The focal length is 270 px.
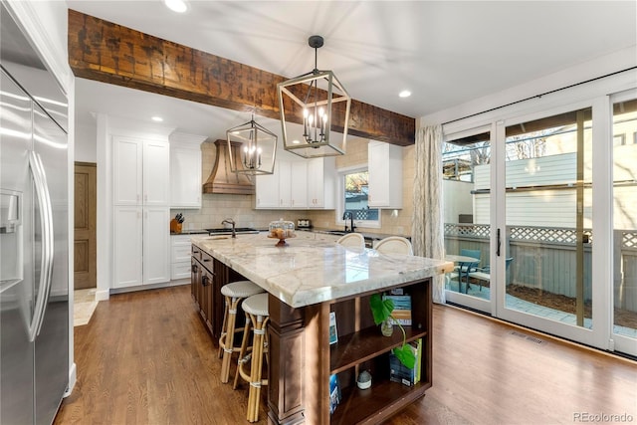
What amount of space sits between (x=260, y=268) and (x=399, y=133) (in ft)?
10.4

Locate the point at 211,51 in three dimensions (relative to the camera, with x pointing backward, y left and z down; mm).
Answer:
(-2389, 941, -1418)

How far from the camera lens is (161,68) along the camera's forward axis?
223 cm

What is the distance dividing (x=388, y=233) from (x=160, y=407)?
3736 mm

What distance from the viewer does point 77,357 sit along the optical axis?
7.66 ft

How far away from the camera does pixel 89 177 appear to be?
461 cm

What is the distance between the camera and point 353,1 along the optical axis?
1.81 metres

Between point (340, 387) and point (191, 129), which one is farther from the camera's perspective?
point (191, 129)

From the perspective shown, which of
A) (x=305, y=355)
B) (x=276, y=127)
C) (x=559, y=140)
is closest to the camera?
(x=305, y=355)

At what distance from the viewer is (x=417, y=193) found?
12.9 ft

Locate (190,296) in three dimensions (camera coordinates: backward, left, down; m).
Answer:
(-4.12, 1.94, 1.27)

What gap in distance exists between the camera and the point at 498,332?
2.85 metres

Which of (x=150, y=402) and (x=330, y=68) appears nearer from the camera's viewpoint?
(x=150, y=402)

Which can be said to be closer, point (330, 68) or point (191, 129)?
point (330, 68)

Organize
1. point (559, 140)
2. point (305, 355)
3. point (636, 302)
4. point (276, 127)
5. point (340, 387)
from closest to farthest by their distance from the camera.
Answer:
point (305, 355)
point (340, 387)
point (636, 302)
point (559, 140)
point (276, 127)

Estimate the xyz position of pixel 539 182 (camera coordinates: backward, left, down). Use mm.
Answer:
(-2965, -2417, -326)

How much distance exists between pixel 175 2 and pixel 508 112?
3.41m

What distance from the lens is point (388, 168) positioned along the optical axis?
13.8ft

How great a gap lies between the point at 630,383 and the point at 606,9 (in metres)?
2.68

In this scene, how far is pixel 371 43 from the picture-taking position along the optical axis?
2.25 meters

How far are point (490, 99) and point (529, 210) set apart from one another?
1.40 metres

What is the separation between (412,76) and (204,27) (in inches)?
78.5

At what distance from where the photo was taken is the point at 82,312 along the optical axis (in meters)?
3.43
